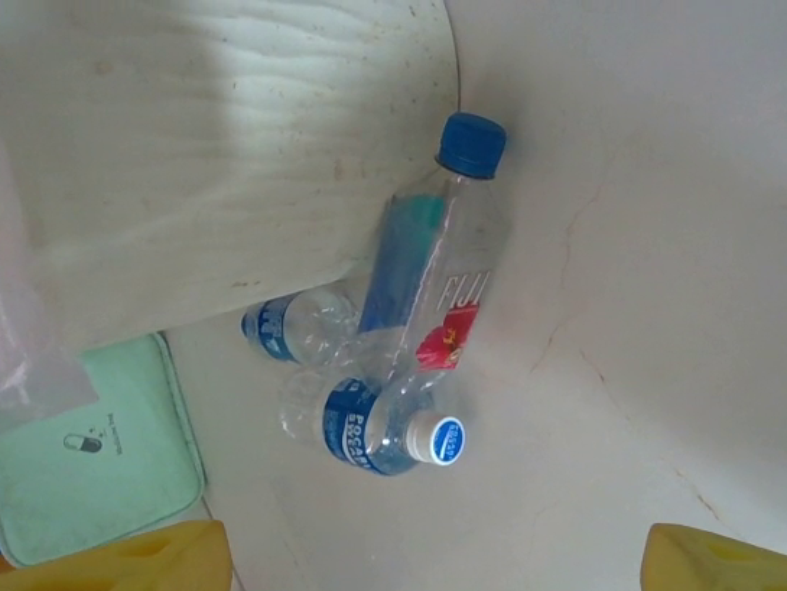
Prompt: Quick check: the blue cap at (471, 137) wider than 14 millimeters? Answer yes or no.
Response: yes

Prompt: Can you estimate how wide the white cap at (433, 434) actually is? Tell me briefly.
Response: I'd put it at 35 millimeters.

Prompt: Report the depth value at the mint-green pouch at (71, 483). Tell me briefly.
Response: Maybe 655 millimeters.

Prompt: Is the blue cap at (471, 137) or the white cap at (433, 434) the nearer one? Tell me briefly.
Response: Closer: the blue cap

